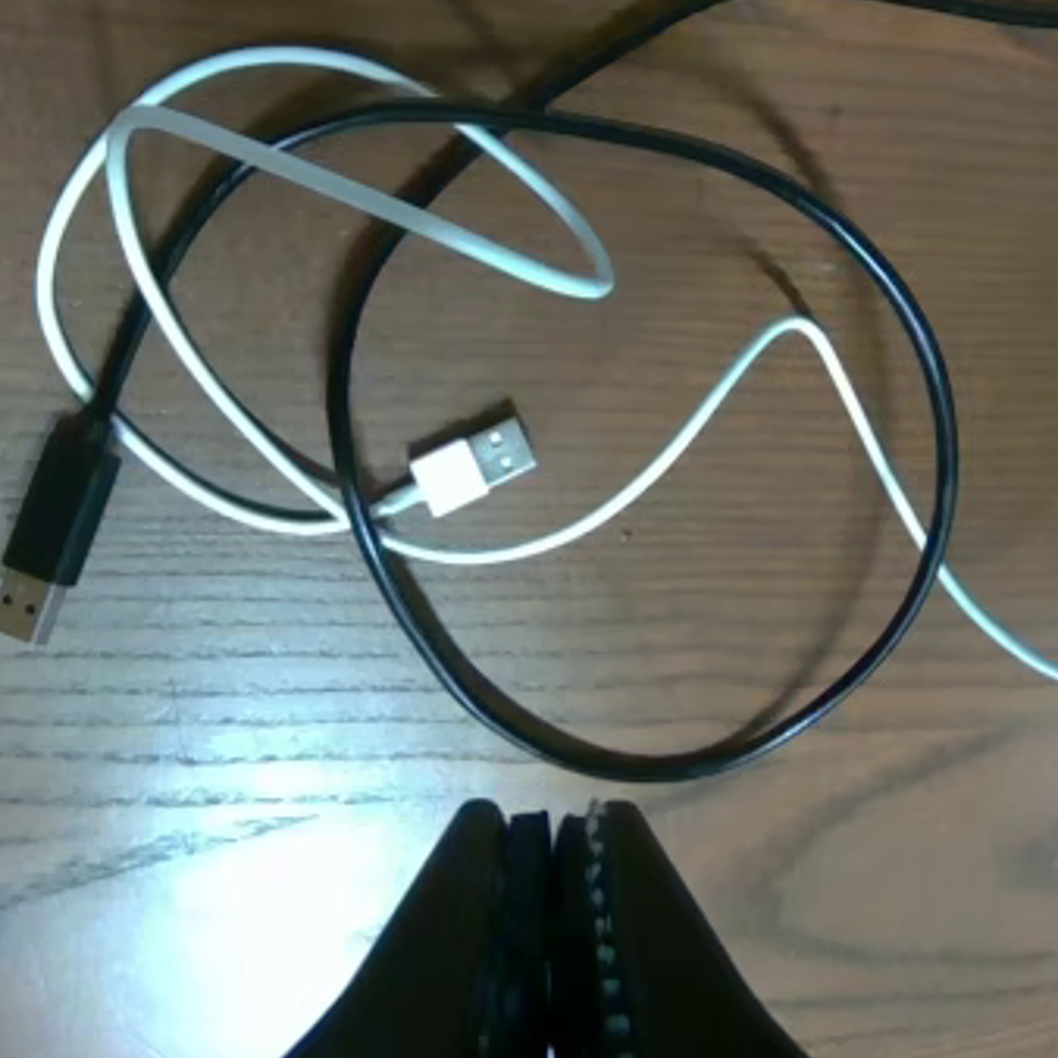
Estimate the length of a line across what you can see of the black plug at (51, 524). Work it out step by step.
True span ≈ 1.4 cm
Edges: (21, 513), (91, 539)
Span in the image = √((91 − 21)² + (539 − 513)²) = 75 px
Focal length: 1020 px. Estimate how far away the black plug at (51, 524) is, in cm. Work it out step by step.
Depth = focal length × true span ÷ span in the image = 1020 × 1.4 ÷ 75 = 19.0 cm
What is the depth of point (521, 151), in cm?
21.9
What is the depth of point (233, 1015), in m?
0.238
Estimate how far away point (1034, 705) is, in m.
0.295
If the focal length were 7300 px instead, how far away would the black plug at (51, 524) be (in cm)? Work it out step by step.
Depth = focal length × true span ÷ span in the image = 7300 × 1.4 ÷ 75 = 136.3 cm
